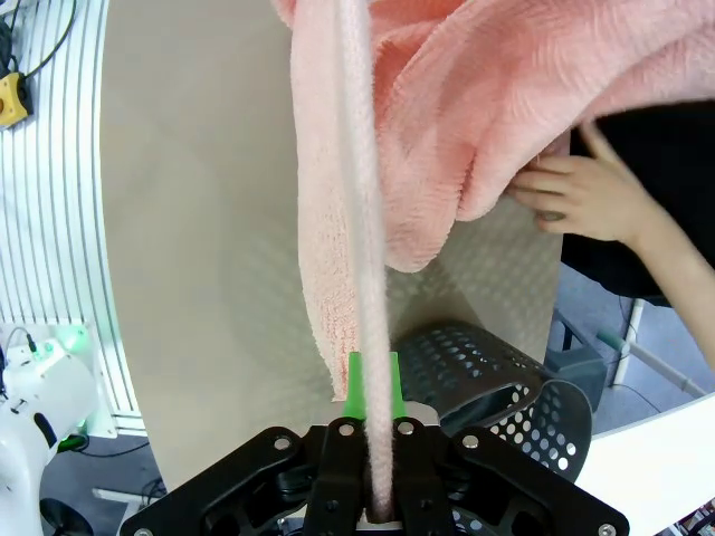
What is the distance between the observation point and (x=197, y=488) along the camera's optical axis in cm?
7.9

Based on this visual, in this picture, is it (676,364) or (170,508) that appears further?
(676,364)

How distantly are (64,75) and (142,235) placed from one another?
0.36 metres

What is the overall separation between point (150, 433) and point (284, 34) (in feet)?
1.86

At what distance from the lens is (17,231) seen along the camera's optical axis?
533 mm

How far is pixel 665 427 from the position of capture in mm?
695

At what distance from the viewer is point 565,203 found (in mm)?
396

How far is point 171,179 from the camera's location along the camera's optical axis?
0.43m

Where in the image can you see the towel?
[363, 225]

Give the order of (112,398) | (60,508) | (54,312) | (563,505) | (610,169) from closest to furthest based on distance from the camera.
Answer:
(563,505) → (610,169) → (54,312) → (112,398) → (60,508)

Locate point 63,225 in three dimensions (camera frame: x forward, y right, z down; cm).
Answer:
(54.5, -49.5, -8.2)

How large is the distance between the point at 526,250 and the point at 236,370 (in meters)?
0.42

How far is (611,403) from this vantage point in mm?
1723

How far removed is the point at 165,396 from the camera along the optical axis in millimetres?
499

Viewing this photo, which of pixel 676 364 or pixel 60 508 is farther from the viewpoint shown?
pixel 676 364

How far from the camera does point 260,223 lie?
0.46m

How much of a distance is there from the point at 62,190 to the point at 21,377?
320mm

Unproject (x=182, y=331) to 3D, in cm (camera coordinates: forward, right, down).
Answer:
(47.7, -22.4, 7.2)
